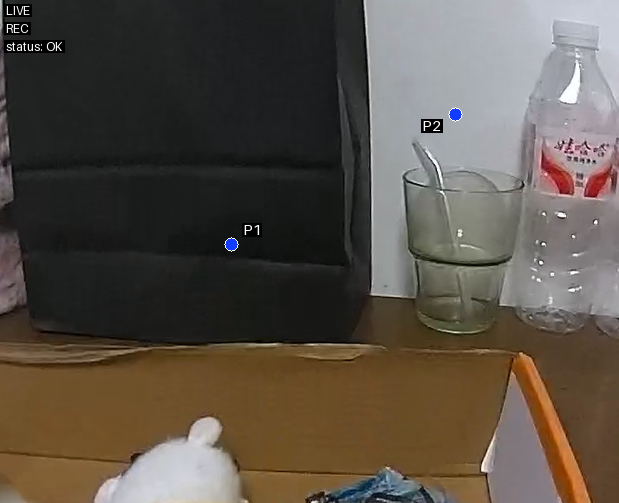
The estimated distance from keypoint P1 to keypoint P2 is 19.9 cm.
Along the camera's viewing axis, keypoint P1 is 42.6 cm out.
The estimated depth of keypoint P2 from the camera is 47.9 cm.
